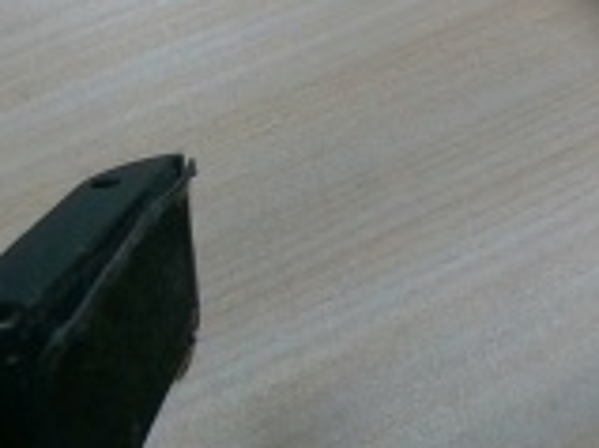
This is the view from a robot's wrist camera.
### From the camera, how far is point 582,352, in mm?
125 mm

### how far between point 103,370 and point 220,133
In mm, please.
82 mm

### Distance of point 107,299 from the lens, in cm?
7.9 cm

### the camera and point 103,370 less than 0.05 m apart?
No

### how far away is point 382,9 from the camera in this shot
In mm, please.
167 mm

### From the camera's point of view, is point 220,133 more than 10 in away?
No

